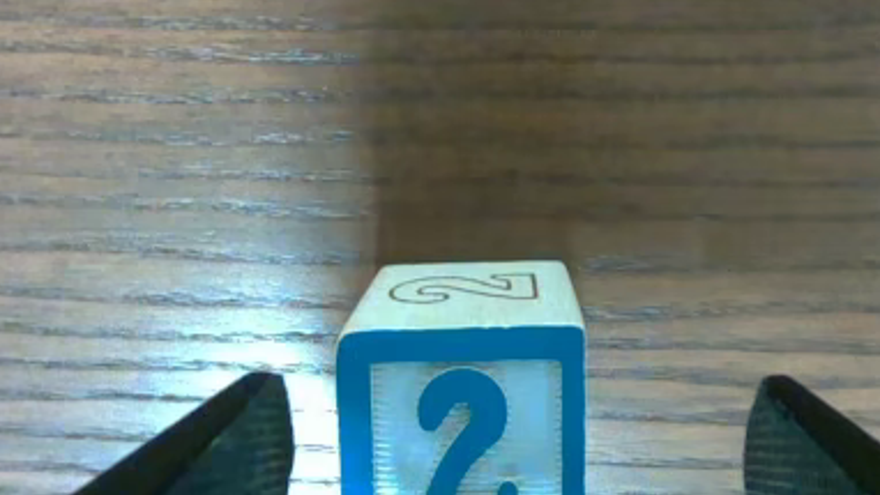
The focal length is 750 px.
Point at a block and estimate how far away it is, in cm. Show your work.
Location: (464, 346)
Edges: (339, 409), (583, 409)
Apparent size = 583 − 339 = 244 px
Physical size ≈ 2.8 cm
Distance from the camera = focal length × physical size ÷ apparent size = 750 × 2.8 ÷ 244 = 8.6 cm
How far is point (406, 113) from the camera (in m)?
0.116
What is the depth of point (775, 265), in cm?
11.9
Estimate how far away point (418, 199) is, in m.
0.118
